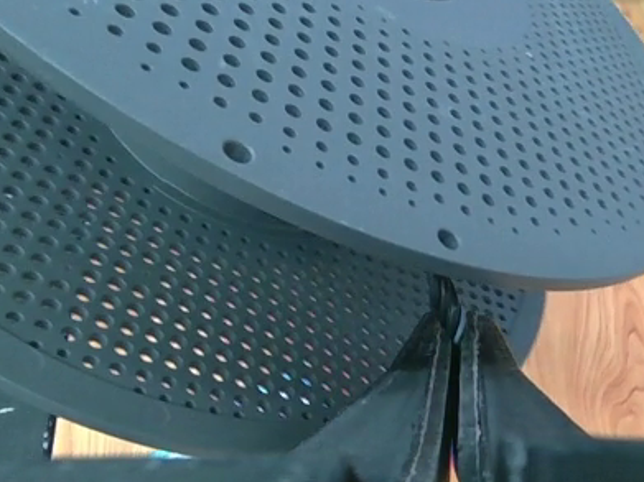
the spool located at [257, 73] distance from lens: 10.1 cm
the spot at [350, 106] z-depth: 10.6 cm
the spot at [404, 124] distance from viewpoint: 11.0 cm
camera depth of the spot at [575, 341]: 45.0 cm
